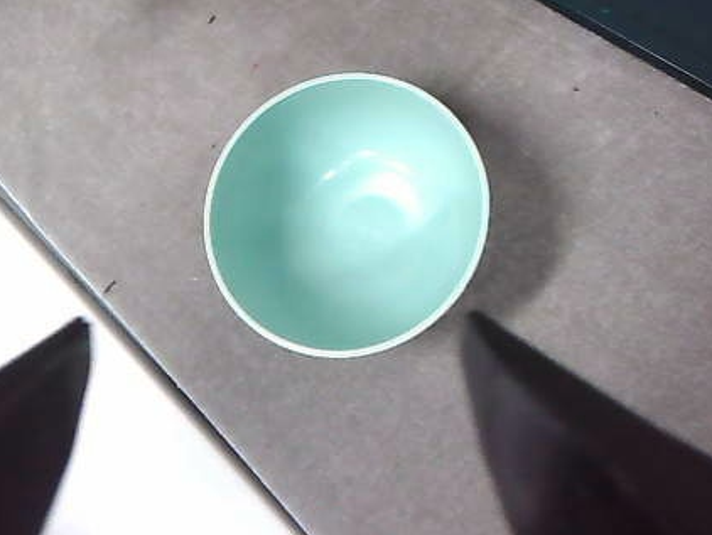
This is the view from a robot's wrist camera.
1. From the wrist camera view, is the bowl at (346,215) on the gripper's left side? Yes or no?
No.
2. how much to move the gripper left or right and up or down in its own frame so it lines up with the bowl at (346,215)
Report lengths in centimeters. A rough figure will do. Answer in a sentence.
You'd move 3 centimetres right and 9 centimetres down.
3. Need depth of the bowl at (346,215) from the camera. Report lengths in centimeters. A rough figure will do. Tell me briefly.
About 36 centimetres.
